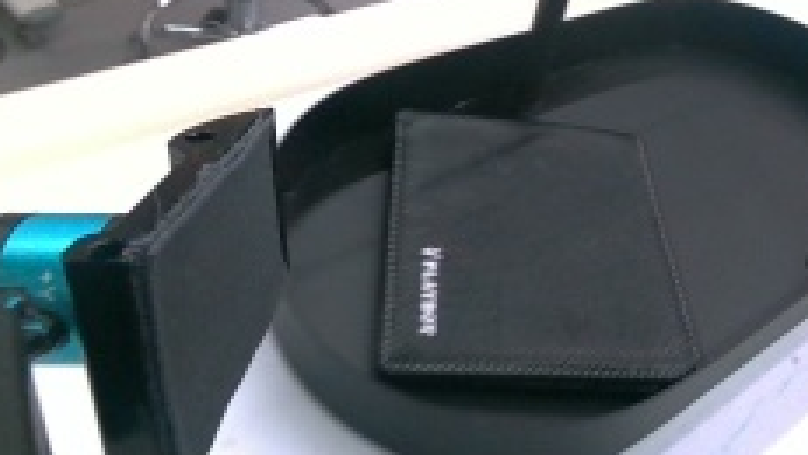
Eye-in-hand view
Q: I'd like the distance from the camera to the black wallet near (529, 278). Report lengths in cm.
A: 24.4 cm or so.
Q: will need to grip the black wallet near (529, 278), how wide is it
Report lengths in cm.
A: Looks like 9.5 cm.
